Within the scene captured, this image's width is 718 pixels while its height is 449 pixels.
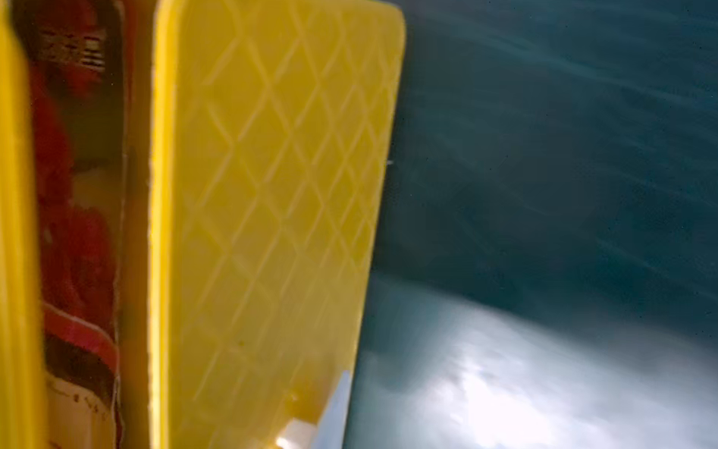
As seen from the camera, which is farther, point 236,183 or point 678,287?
point 678,287

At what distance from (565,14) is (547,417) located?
80mm

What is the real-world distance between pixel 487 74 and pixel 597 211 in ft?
0.111

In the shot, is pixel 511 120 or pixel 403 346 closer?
pixel 511 120

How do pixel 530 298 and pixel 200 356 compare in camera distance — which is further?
pixel 530 298

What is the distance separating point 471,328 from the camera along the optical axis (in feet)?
0.415

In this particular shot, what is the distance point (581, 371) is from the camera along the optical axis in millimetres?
118

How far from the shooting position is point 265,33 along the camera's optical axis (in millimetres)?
71

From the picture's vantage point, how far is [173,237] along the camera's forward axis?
0.212ft

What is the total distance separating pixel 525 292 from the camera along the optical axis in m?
0.120

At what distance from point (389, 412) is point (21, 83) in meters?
0.114

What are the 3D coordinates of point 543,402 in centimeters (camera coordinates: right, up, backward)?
(4.0, -3.7, -12.3)

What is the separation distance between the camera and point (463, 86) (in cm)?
11.6

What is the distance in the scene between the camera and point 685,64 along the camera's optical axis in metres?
0.100

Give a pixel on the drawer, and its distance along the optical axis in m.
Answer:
[262,188], 0.080 m

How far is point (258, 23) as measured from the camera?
6.9cm

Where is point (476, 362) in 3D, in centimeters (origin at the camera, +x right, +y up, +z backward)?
(2.7, -3.1, -12.7)
